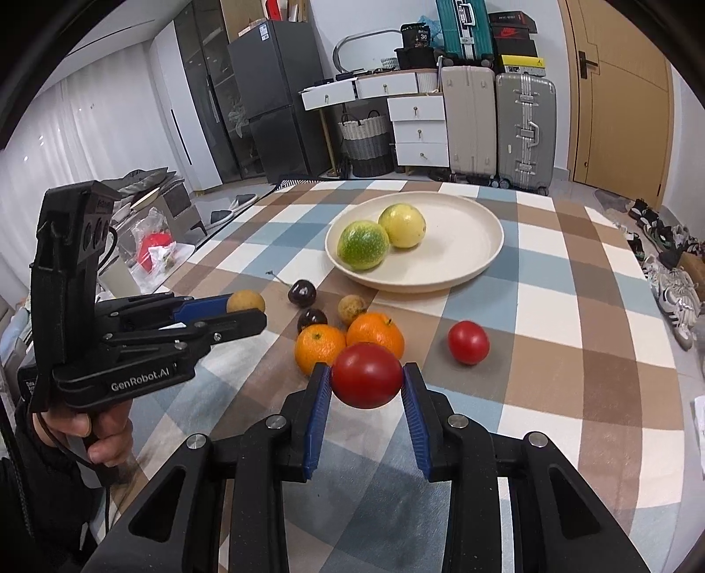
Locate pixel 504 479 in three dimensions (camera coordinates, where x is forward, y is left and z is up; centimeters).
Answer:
(12.2, -8.4, -10.5)

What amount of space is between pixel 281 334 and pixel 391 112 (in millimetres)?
1855

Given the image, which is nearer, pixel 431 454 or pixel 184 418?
pixel 431 454

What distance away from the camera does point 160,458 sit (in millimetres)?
174

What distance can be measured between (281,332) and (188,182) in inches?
161.20

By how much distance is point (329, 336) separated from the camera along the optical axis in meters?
0.21

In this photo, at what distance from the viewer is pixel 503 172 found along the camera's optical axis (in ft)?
4.78

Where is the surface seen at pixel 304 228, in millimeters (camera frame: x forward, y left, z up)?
(426, 100, 127)

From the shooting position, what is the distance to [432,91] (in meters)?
1.30

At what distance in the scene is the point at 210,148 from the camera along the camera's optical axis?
2.42m

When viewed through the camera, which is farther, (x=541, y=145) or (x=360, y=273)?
(x=541, y=145)

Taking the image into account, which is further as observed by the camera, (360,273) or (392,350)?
(360,273)

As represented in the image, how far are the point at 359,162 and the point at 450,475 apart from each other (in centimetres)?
218.5

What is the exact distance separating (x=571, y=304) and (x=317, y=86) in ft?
7.04

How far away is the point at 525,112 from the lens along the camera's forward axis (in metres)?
1.08

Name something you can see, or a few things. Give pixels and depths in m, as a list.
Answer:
- red tomato (468,342): 0.191 m
- small tan longan (351,307): 0.239 m
- cream round plate (467,238): 0.318 m

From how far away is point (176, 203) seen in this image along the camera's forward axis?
4.943 feet

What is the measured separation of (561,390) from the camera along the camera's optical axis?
0.17 m
